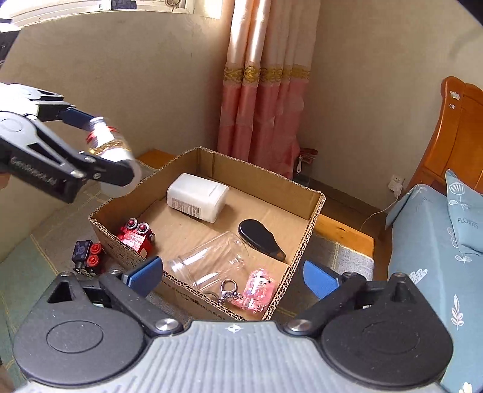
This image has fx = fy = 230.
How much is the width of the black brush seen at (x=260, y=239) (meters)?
0.036 m.
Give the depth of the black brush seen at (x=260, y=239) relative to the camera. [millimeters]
320 mm.
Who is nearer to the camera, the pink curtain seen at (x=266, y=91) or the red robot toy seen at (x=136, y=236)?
The red robot toy.
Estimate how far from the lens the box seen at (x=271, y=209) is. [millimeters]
393 mm.
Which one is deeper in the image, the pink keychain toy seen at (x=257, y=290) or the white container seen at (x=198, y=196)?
The white container.
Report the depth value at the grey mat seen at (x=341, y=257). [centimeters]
34.0 cm.
